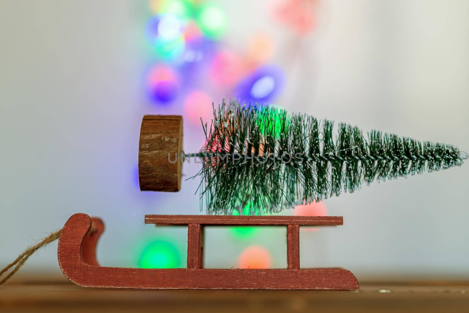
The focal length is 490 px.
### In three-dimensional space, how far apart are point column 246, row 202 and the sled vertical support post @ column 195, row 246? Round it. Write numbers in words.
four centimetres

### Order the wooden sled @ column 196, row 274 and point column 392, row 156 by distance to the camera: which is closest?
the wooden sled @ column 196, row 274

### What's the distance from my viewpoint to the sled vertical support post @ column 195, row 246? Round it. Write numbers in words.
twenty centimetres

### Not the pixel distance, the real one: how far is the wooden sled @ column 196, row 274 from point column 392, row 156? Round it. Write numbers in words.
ten centimetres

